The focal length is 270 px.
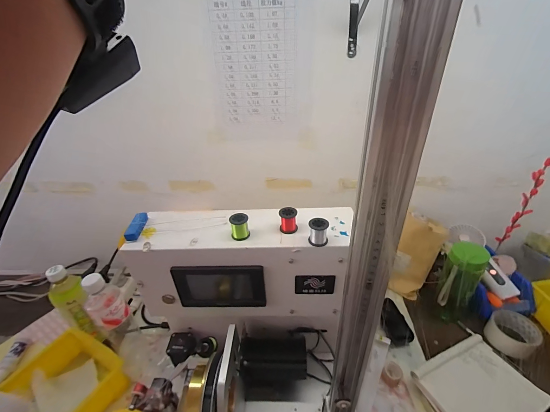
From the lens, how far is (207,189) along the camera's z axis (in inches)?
27.69

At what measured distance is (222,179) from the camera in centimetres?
68.4

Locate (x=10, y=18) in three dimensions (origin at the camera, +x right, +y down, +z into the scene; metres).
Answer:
(-0.131, -0.094, 0.133)

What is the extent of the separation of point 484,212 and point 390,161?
2.203 feet

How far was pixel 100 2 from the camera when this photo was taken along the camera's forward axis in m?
0.147

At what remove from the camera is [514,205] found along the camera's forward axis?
2.146ft

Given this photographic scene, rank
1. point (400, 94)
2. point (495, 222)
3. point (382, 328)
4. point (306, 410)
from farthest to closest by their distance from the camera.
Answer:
point (495, 222), point (382, 328), point (306, 410), point (400, 94)

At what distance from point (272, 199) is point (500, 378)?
58.7cm

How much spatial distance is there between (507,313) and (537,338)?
0.059 meters

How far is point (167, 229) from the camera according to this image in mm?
416

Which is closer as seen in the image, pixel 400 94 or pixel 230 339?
pixel 400 94

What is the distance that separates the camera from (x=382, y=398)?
507 mm

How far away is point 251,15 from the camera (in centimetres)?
48.6

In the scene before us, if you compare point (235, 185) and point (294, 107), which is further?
point (235, 185)

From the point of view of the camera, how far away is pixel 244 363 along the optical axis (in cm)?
46.3

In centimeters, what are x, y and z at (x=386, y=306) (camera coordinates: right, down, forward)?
(26.7, 24.3, 64.4)

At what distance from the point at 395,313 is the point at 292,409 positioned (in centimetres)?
31.5

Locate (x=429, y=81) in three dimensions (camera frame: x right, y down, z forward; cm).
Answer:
(10.0, -8.1, 17.3)

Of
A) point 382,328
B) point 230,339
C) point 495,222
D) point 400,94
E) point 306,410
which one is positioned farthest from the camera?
point 495,222

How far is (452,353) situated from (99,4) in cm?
72.8

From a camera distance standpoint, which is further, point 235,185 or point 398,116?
point 235,185

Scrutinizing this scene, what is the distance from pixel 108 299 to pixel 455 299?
76.6 cm

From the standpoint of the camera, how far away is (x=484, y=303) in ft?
1.975
